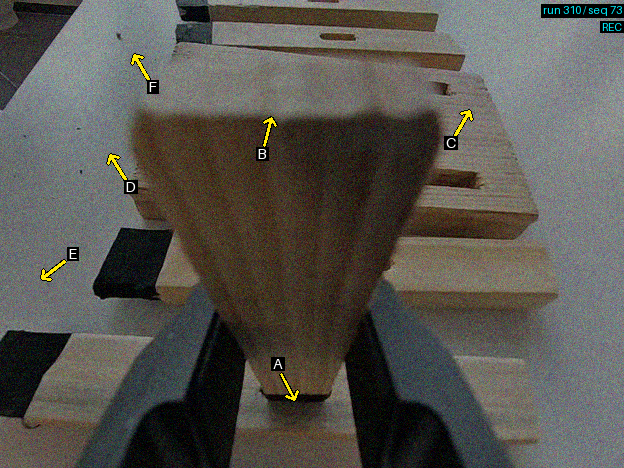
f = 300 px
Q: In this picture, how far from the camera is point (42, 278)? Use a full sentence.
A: From the lens, point (42, 278) is about 151mm away.
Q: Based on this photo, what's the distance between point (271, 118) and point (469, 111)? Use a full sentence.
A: Taking depth into account, point (271, 118) and point (469, 111) are 208mm apart.
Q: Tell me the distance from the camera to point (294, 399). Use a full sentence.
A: Point (294, 399) lies at roughly 99mm from the camera.
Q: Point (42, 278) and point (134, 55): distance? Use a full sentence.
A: The distance of point (42, 278) from point (134, 55) is about 191mm.
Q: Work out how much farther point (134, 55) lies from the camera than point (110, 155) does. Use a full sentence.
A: Along the viewing axis, point (134, 55) lies beyond point (110, 155) by 47mm.
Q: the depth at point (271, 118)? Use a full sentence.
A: Seen from the camera, point (271, 118) lies at a depth of 39mm.
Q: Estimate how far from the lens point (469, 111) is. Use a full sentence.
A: In this image, the depth of point (469, 111) is roughly 196mm.
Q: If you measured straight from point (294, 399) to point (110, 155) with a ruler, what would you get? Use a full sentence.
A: The distance separating point (294, 399) and point (110, 155) is roughly 187mm.
